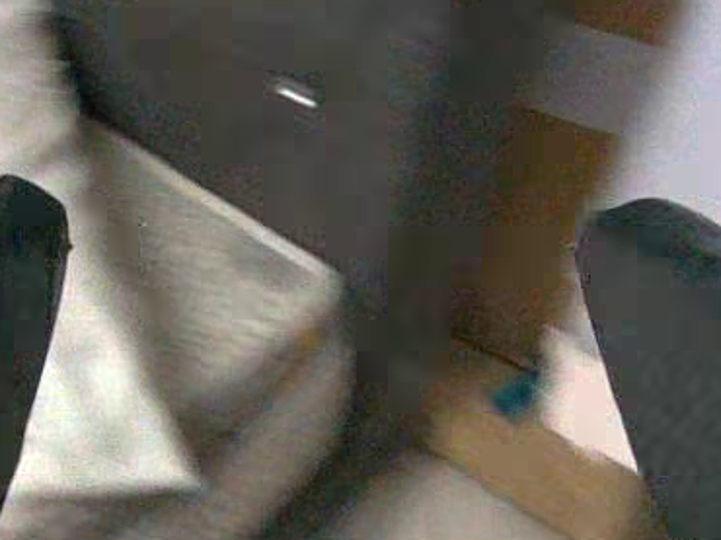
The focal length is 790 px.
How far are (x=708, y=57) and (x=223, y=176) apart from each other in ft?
1.76

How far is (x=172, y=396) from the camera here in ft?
1.94

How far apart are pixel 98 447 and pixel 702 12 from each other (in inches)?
29.60

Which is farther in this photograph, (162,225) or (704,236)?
(162,225)

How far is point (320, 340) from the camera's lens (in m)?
0.74

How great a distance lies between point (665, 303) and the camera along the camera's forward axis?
0.294ft

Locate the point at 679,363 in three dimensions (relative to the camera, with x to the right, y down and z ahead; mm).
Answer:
(32, 9, 87)

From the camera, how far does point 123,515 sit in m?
0.56

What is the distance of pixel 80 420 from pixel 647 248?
458mm

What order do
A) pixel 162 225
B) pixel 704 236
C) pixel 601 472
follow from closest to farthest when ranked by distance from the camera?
pixel 704 236
pixel 162 225
pixel 601 472

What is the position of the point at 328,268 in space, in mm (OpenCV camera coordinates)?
(-33, -2, 762)

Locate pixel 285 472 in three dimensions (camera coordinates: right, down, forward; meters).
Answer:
(-0.073, 0.190, 0.765)

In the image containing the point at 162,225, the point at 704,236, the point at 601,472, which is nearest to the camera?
the point at 704,236

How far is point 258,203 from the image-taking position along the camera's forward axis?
79.3cm

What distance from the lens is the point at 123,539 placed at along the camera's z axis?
572 millimetres

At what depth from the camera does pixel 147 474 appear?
0.51m

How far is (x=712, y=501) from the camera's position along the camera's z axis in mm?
84

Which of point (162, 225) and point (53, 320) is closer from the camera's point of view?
point (53, 320)

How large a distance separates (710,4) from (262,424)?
63.7 cm

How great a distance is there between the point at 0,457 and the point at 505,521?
3.275 feet

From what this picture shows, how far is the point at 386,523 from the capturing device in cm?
99.6
